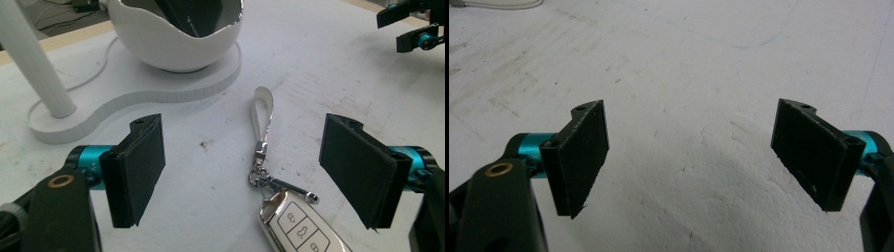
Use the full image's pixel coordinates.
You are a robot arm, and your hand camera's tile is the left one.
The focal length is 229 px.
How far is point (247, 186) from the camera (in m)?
0.184
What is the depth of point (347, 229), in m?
0.167
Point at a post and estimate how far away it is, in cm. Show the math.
Location: (37, 68)
Opposite edges: (19, 66), (43, 53)
Apparent size = sqrt((43 - 19)**2 + (66 - 53)**2) = 27 px
Real size ~ 1.9 cm
Depth = focal length * real size / apparent size = 229 * 1.9 / 27 = 16.1 cm
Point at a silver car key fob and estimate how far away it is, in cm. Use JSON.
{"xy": [301, 227], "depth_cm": 15.0}
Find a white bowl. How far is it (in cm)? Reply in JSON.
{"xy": [180, 44], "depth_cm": 20.1}
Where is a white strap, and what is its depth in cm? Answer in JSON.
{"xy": [263, 115], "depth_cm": 23.9}
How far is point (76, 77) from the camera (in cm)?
25.8
